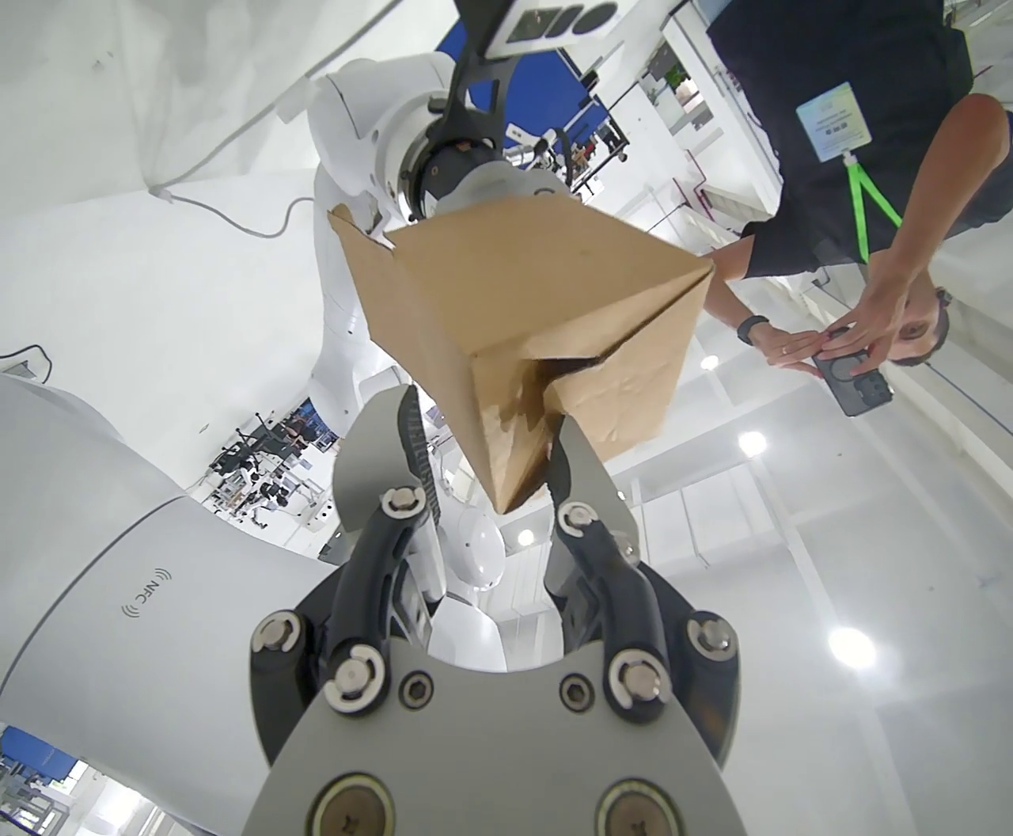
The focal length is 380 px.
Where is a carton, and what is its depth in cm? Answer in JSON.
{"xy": [525, 312], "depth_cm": 10.7}
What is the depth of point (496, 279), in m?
0.121
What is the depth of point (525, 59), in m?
0.785
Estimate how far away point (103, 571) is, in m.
0.250
